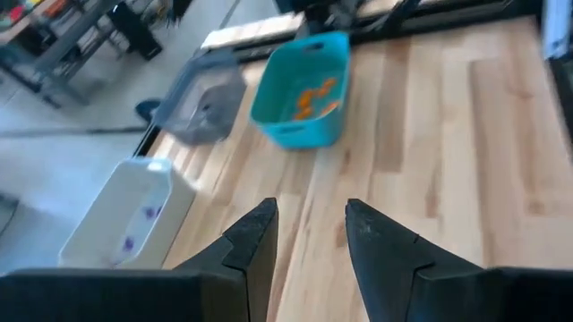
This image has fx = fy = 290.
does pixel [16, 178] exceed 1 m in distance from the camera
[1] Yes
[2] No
1
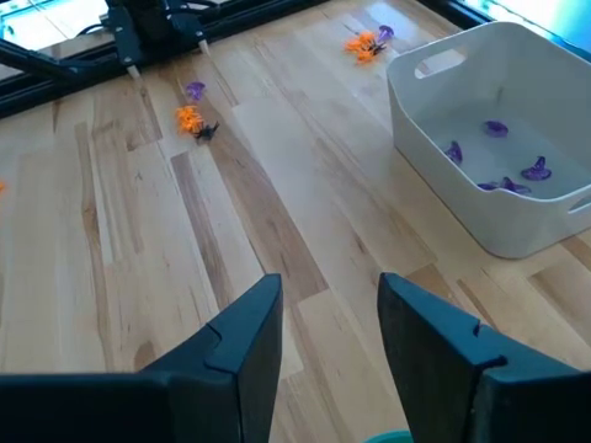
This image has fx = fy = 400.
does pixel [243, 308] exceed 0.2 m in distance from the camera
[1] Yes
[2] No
2
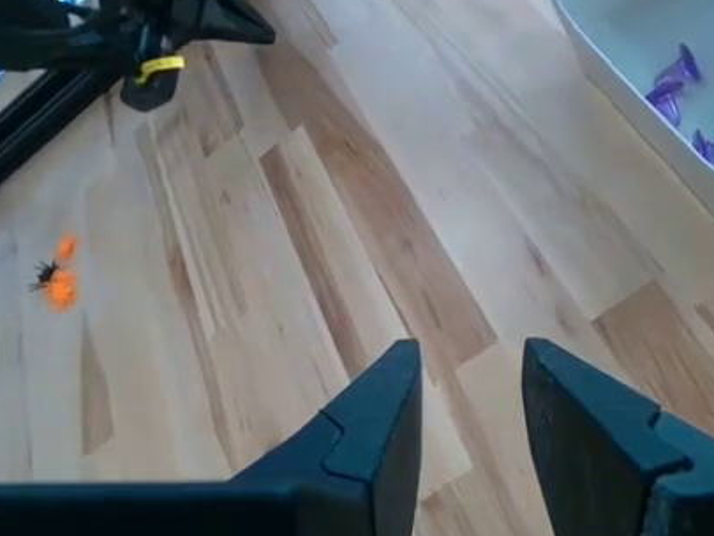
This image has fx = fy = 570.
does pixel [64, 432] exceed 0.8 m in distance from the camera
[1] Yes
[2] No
2
